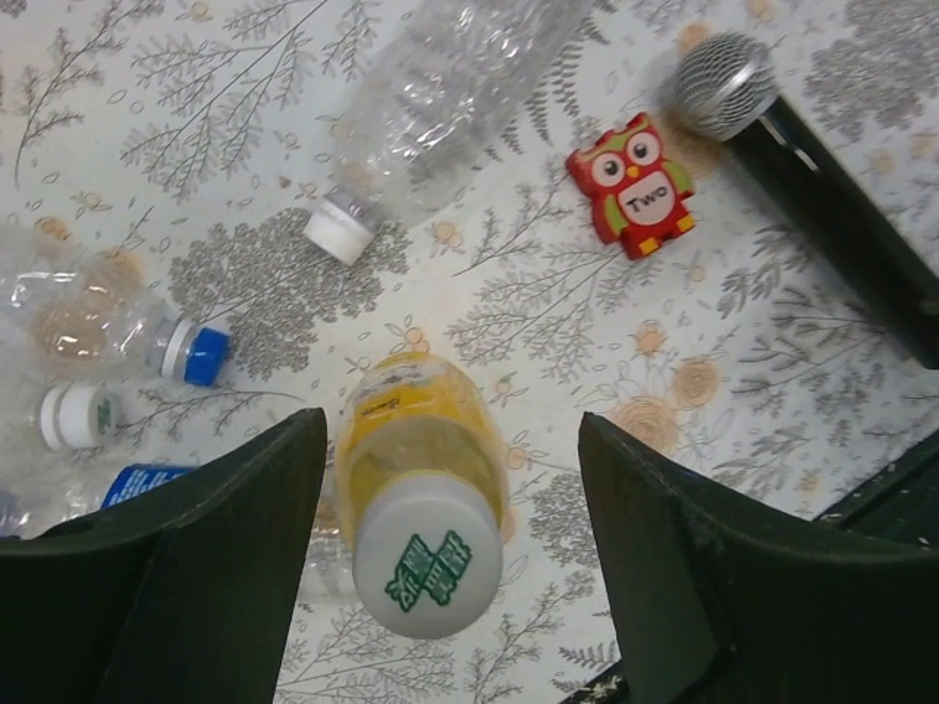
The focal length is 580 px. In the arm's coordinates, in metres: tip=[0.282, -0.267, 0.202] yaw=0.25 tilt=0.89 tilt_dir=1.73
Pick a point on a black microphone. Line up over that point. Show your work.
Black microphone: pixel (728, 99)
Spot straight below the gripper: (419, 392)
Error right in the picture ≈ 0.152 m
Error up in the picture ≈ 0.151 m
Picture right, in the arm's axes = (cos(yaw), sin(yaw)) = (cos(0.25), sin(0.25)) = (0.969, 0.247)
Picture up, in the arm's axes = (-sin(yaw), cos(yaw)) = (-0.247, 0.969)
Move = error right × picture right + error up × picture up = 0.152 × (0.969, 0.247) + 0.151 × (-0.247, 0.969) = (0.110, 0.184) m
Target = tip + move = (0.282, -0.267) + (0.110, 0.184) = (0.392, -0.083) m
Length of the move = √(0.110² + 0.184²) = 0.214 m
Lined up before moving (within 0.02 m)? 0.214 ≥ 0.02, so no
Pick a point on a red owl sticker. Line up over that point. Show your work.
Red owl sticker: pixel (637, 189)
Spot straight below the gripper: (419, 392)
Error right in the picture ≈ 0.116 m
Error up in the picture ≈ 0.113 m
Picture right, in the arm's axes = (cos(yaw), sin(yaw)) = (cos(0.25), sin(0.25)) = (0.969, 0.247)
Picture up, in the arm's axes = (-sin(yaw), cos(yaw)) = (-0.247, 0.969)
Move = error right × picture right + error up × picture up = 0.116 × (0.969, 0.247) + 0.113 × (-0.247, 0.969) = (0.084, 0.138) m
Target = tip + move = (0.282, -0.267) + (0.084, 0.138) = (0.366, -0.129) m
Length of the move = √(0.084² + 0.138²) = 0.162 m
Lined up before moving (within 0.02 m)? 0.162 ≥ 0.02, so no
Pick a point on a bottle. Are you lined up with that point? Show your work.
Bottle: pixel (445, 88)
Spot straight below the gripper: (419, 392)
Error right in the picture ≈ 0.012 m
Error up in the picture ≈ 0.170 m
Picture right, in the arm's axes = (cos(yaw), sin(yaw)) = (cos(0.25), sin(0.25)) = (0.969, 0.247)
Picture up, in the arm's axes = (-sin(yaw), cos(yaw)) = (-0.247, 0.969)
Move = error right × picture right + error up × picture up = 0.012 × (0.969, 0.247) + 0.170 × (-0.247, 0.969) = (-0.030, 0.168) m
Target = tip + move = (0.282, -0.267) + (-0.030, 0.168) = (0.252, -0.099) m
Length of the move = √((-0.030)² + 0.168²) = 0.171 m
Lined up (within 0.02 m)? 0.171 ≥ 0.02, so no
